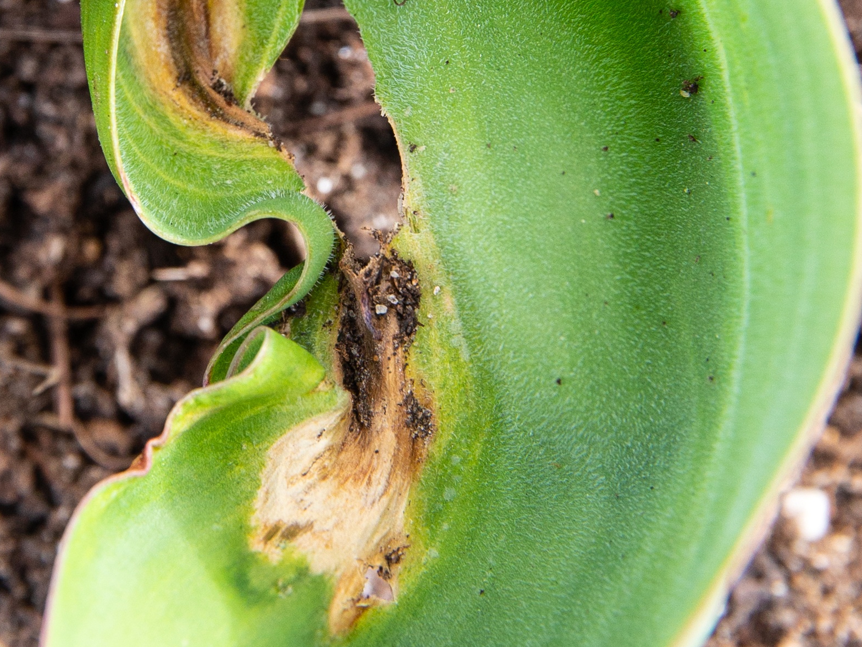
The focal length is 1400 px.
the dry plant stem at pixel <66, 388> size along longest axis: 1.8 cm
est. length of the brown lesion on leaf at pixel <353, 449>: 2.7 cm
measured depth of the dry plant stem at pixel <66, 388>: 13.0 cm
